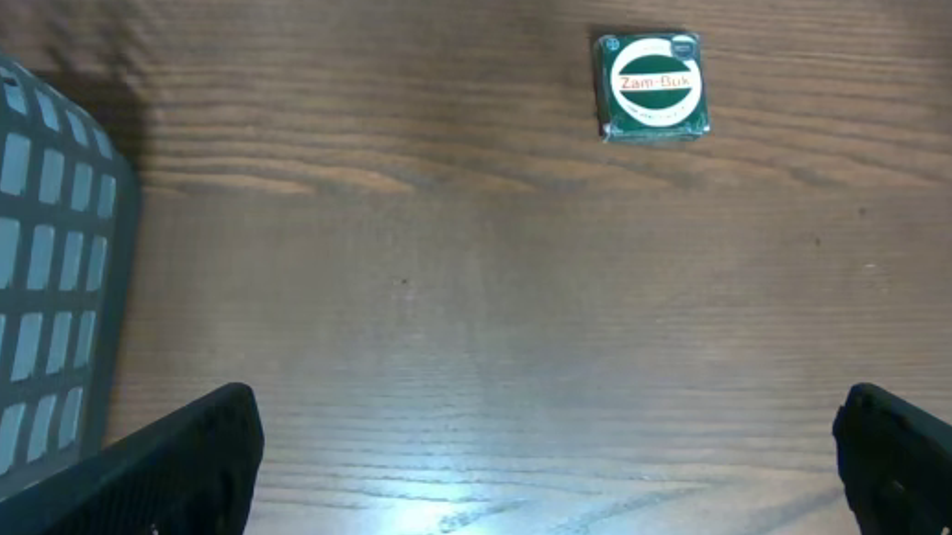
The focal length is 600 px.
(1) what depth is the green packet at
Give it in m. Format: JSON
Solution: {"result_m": 0.361}
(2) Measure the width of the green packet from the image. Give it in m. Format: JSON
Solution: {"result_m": 0.064}
